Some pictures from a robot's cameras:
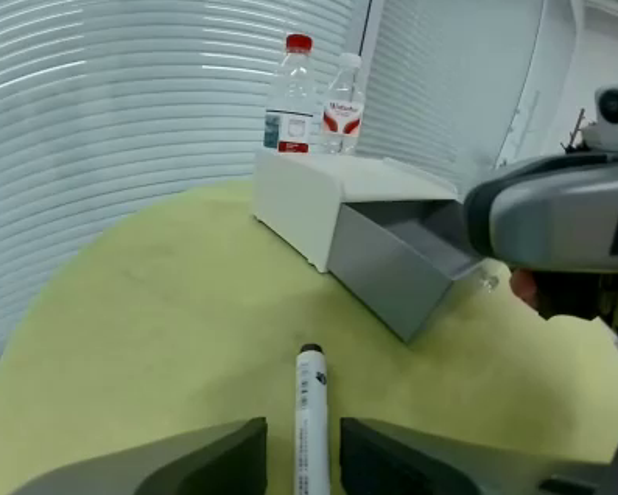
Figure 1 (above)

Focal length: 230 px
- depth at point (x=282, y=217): 260 mm
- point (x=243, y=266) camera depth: 222 mm
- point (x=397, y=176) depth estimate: 313 mm
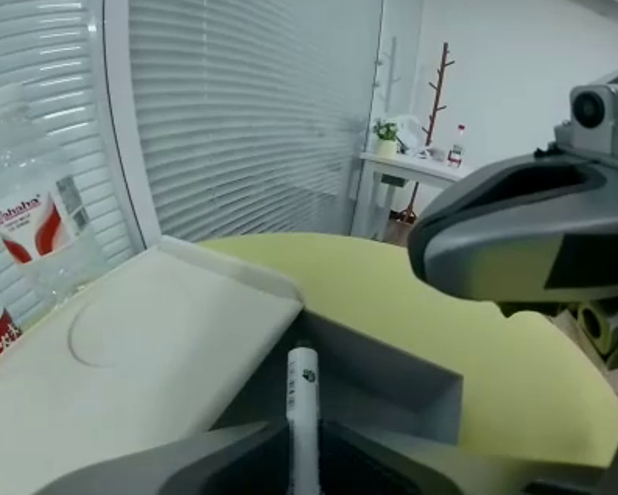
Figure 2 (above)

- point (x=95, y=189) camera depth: 286 mm
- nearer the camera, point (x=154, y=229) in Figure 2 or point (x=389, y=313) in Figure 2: point (x=389, y=313) in Figure 2
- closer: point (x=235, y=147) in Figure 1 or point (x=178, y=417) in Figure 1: point (x=178, y=417) in Figure 1
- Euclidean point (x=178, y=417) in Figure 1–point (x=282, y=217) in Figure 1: 210 mm
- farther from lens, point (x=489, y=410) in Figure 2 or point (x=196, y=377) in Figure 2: point (x=489, y=410) in Figure 2
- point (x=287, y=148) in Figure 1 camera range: 323 mm
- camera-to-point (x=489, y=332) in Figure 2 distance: 220 mm
